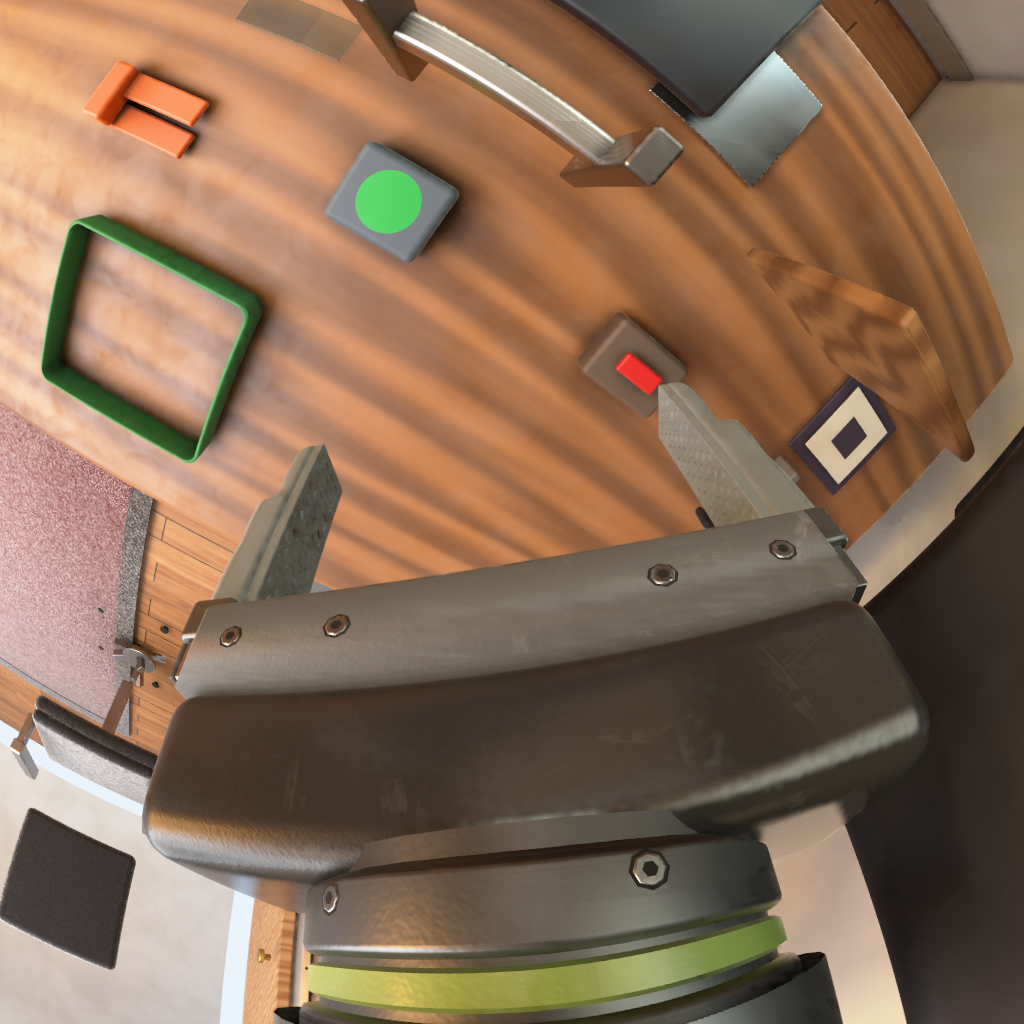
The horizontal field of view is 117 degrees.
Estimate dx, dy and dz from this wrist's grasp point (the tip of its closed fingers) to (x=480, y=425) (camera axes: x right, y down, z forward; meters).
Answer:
(-0.016, -0.035, 0.177)

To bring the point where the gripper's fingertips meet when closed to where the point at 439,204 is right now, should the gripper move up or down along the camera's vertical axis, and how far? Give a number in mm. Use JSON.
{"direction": "up", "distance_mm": 137}

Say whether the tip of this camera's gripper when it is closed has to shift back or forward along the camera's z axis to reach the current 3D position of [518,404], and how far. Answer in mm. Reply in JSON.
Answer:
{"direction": "forward", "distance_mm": 170}

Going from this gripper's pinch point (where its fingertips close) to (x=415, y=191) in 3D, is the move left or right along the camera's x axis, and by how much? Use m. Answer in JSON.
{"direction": "left", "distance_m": 0.045}

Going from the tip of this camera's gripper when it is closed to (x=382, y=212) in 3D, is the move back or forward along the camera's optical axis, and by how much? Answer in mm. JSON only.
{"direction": "forward", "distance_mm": 65}

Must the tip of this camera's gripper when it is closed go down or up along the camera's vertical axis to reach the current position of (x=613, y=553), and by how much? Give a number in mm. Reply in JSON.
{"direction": "down", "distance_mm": 31}

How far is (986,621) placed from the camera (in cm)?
9.0

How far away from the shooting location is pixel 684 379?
327 mm

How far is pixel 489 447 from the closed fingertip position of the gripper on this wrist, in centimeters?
18.9

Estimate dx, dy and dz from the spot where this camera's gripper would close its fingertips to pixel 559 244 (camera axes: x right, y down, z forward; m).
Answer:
(0.034, -0.136, 0.107)

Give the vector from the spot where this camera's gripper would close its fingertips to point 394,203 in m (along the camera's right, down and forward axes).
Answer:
(-0.056, -0.138, 0.063)

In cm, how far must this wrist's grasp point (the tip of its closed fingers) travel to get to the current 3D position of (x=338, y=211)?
17.3

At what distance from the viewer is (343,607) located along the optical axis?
0.076 metres

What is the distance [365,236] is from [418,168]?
4.7 cm

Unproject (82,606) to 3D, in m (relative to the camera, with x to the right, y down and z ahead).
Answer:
(-1.708, 0.376, 1.447)

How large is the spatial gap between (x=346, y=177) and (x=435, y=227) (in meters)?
0.057

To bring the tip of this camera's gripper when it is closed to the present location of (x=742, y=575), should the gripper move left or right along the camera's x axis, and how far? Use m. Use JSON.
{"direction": "right", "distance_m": 0.040}

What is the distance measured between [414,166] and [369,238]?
0.153 ft

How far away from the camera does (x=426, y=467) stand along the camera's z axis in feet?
1.167

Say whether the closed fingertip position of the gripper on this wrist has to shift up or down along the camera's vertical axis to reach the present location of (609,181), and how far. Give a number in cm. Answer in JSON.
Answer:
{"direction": "up", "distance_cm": 9.3}
